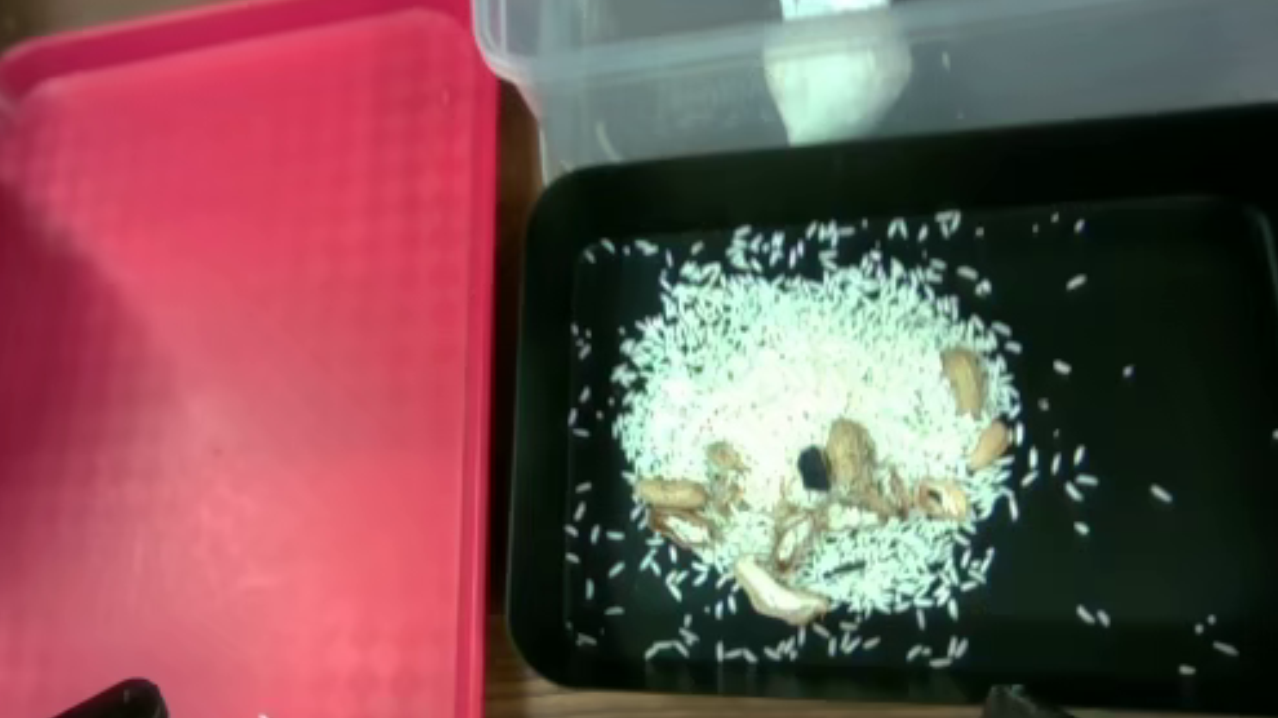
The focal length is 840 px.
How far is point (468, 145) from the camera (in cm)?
37.0
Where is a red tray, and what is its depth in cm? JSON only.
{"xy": [179, 504], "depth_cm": 35.9}
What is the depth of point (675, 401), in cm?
31.9
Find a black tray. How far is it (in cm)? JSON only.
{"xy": [1235, 241], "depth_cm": 28.8}
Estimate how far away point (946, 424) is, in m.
0.293
